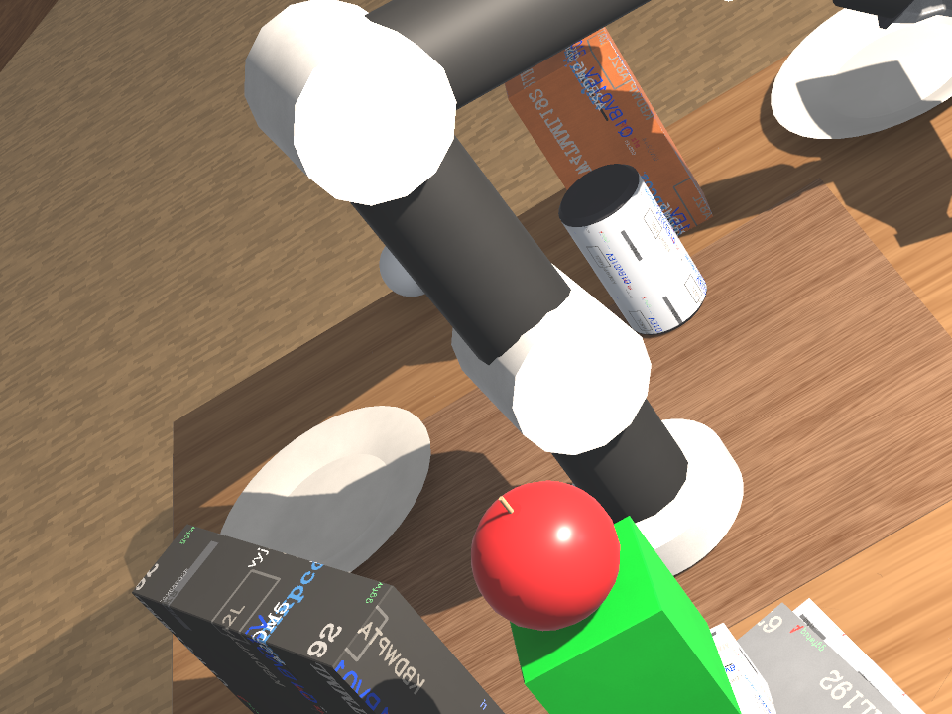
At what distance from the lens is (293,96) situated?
0.876m

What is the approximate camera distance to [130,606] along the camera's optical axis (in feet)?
8.739

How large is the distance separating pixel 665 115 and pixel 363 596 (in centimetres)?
201.1

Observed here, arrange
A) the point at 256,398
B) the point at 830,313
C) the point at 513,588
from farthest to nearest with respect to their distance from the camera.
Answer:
the point at 256,398 → the point at 830,313 → the point at 513,588

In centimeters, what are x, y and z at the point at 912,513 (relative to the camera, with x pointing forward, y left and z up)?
(101.8, -26.3, -9.4)

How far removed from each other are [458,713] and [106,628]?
1757 mm

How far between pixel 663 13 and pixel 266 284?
0.900 meters

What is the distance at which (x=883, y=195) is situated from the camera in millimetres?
1256

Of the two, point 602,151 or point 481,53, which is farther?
point 602,151

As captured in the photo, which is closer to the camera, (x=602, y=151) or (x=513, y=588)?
(x=513, y=588)

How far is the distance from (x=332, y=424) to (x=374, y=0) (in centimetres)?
268.3

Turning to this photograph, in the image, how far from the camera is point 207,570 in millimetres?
1074

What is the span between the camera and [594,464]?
3.470 feet

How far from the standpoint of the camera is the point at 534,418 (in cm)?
100.2

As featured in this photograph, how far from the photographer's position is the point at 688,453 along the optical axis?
1109 mm

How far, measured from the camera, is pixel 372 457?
4.451ft

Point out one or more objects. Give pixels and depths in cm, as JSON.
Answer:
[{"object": "can", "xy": [633, 249], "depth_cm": 122.4}]

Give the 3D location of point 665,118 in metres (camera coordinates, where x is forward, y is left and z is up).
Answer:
(2.860, -0.321, 0.403)
